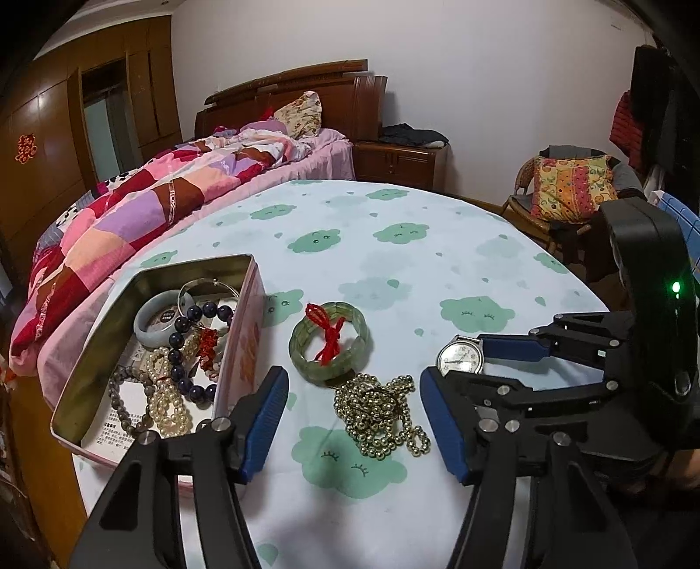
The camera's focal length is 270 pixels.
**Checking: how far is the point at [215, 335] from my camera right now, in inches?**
approx. 7.3 in

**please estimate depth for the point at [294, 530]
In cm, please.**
approx. 10.2 cm

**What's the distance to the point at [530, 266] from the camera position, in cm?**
approx. 25.6 cm

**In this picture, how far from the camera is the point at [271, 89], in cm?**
approx. 157.4 cm

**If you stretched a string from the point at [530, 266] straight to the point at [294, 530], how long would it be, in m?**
approx. 0.322 m

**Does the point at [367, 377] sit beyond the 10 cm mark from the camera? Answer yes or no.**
yes

